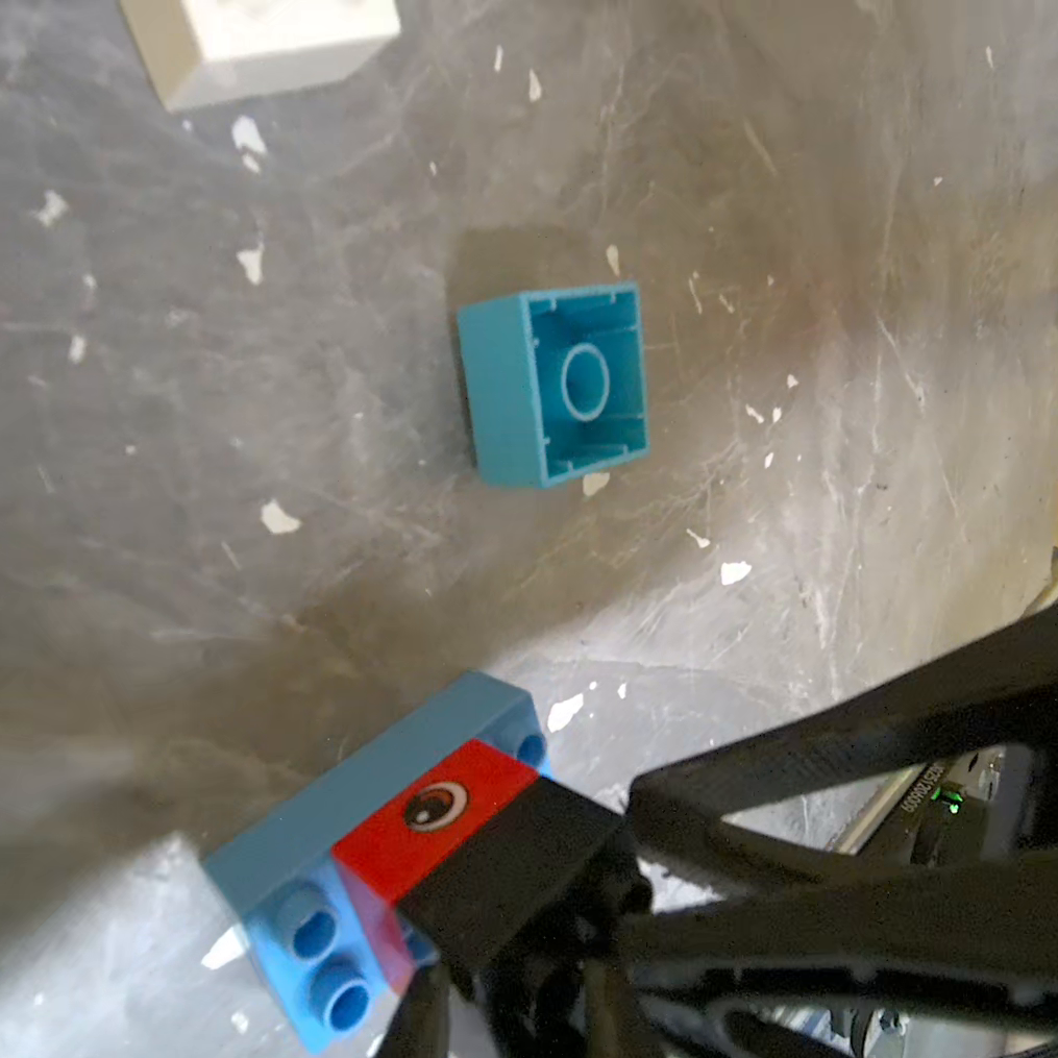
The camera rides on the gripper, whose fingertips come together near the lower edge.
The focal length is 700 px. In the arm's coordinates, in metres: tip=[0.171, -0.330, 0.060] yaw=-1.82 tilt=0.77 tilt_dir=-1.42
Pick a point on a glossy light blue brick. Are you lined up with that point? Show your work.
Glossy light blue brick: pixel (551, 349)
Where the gripper would land if lowered straight down: (506, 1001)
Gap right in the picture ≈ 0.043 m
Gap up in the picture ≈ 0.087 m
Picture right, in the arm's axes = (cos(yaw), sin(yaw)) = (cos(-1.82), sin(-1.82)) = (-0.247, -0.969)
Picture up, in the arm's axes = (-sin(yaw), cos(yaw)) = (0.969, -0.247)
Move = gap right * picture right + gap up * picture up = 0.043 * (-0.247, -0.969) + 0.087 * (0.969, -0.247) = (0.074, -0.063) m
Goal = tip + move = (0.171, -0.330) + (0.074, -0.063) = (0.245, -0.393) m
Length of the move = sqrt(0.074^2 + (-0.063)^2) = 0.097 m
Lined up (within 0.02 m)? 0.097 >= 0.02, so no
